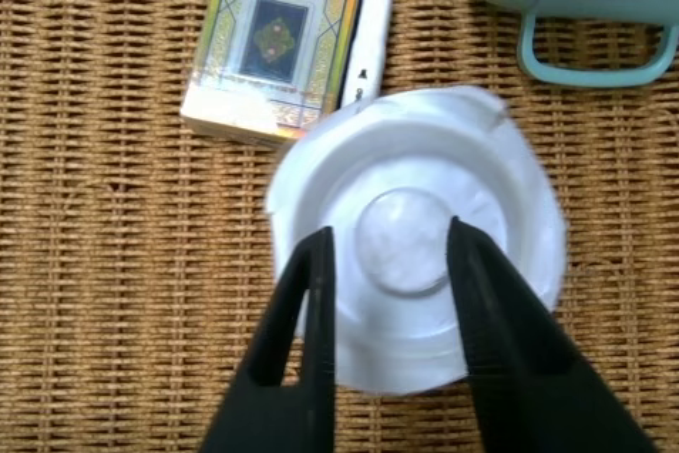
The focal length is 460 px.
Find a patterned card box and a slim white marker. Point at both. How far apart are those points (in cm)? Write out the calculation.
Patterned card box: pixel (274, 64), depth ≈ 19.3 cm
Slim white marker: pixel (369, 42), depth ≈ 19.7 cm
Difference in the image plane ≈ 4.2 cm
Depth difference = 19.7 − 19.3 = 0.4 cm
Straight-line distance = √(difference in the image plane² + depth difference²) = √(4.2² + 0.4²) = 4.2 cm
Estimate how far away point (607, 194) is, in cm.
21.4
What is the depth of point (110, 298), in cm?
20.1
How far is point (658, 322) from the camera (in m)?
0.209
